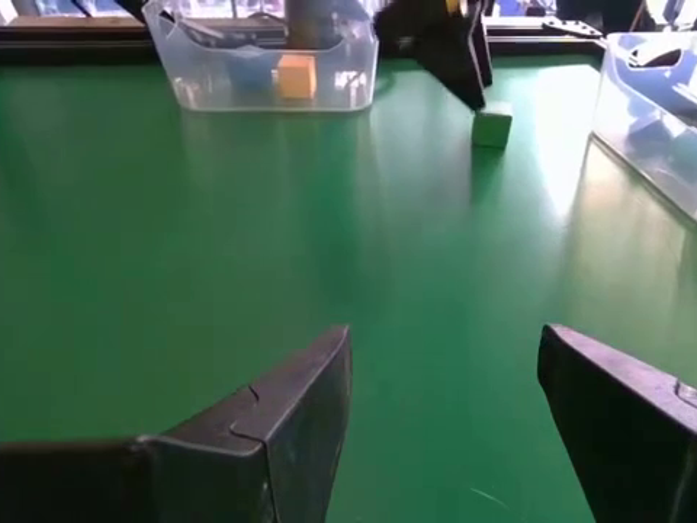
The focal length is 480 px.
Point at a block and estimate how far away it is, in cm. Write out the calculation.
Pixel: (491, 128)
Endpoints: (492, 102), (492, 147)
Size in the image = 147 − 102 = 45 px
Real size ≈ 3.9 cm
Distance from the camera = focal length × real size / size in the image = 480 × 3.9 / 45 = 41.6 cm
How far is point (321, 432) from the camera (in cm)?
8.1
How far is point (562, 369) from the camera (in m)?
0.09
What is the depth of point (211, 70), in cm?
41.7
